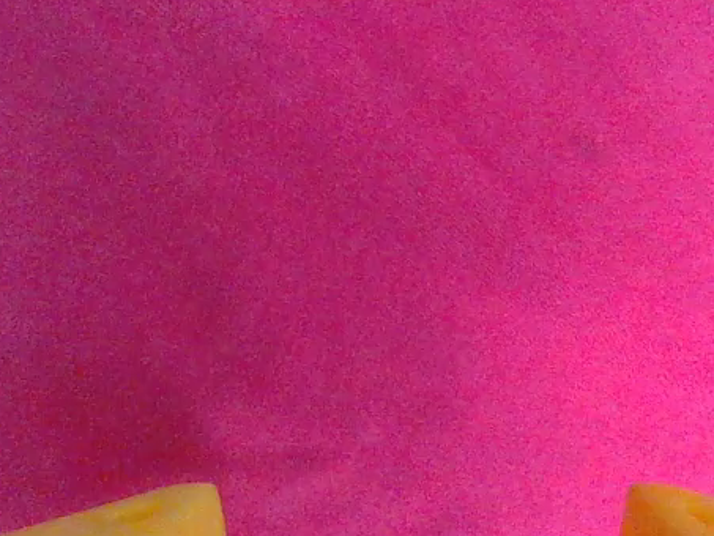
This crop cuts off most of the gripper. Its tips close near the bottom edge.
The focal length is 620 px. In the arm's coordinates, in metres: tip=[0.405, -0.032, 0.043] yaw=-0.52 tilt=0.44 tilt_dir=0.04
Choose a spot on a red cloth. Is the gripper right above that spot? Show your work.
Red cloth: pixel (421, 229)
Going straight down, the gripper lands at: (364, 437)
Error right in the picture ≈ 0.012 m
Error up in the picture ≈ 0.040 m
Picture right, in the arm's axes = (cos(yaw), sin(yaw)) = (cos(-0.52), sin(-0.52)) = (0.868, -0.497)
Picture up, in the arm's axes = (-sin(yaw), cos(yaw)) = (0.497, 0.868)
Move = error right × picture right + error up × picture up = 0.012 × (0.868, -0.497) + 0.040 × (0.497, 0.868) = (0.030, 0.029) m
New position = tip + move = (0.405, -0.032) + (0.030, 0.029) = (0.435, -0.003) m
Distance to move = √(0.030² + 0.029²) = 0.042 m
Lined up (within 0.02 m)? 0.042 ≥ 0.02, so no
